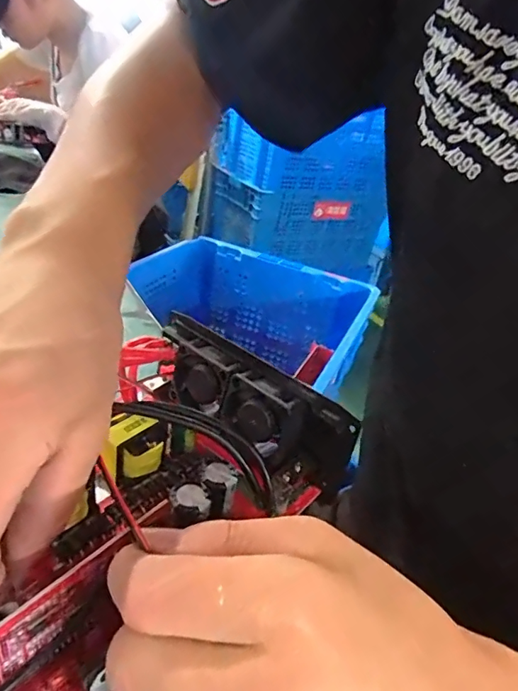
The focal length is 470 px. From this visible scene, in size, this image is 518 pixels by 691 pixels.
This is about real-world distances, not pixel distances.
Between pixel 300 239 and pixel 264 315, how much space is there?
2.575 feet

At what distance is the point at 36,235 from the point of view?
7.25 inches

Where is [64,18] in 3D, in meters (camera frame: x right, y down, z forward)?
(-0.436, -0.732, 0.994)

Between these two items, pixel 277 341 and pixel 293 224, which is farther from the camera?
pixel 293 224

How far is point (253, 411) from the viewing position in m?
0.259

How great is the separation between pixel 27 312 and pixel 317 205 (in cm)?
161.4

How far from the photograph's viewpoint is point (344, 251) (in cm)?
177.9

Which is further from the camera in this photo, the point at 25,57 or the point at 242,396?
the point at 25,57

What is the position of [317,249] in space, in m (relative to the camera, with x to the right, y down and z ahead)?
(0.202, -0.357, 1.738)

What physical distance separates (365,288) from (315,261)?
89.3 cm

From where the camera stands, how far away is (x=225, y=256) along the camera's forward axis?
97.7cm

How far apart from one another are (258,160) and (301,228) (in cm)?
28.7

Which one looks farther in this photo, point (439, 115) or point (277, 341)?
point (277, 341)

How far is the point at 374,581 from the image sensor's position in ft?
0.540

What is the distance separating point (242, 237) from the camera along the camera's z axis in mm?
1644

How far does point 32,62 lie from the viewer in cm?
115.8

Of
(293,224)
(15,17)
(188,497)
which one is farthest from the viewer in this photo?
(293,224)

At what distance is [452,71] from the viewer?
0.634 ft

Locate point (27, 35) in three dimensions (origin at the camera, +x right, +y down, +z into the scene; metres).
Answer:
(-0.492, -0.663, 0.940)

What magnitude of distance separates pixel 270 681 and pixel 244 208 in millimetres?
1583

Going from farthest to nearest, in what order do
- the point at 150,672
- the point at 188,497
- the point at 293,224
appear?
the point at 293,224 > the point at 188,497 > the point at 150,672

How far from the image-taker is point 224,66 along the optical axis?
1.035 ft

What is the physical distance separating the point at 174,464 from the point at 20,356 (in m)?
0.121
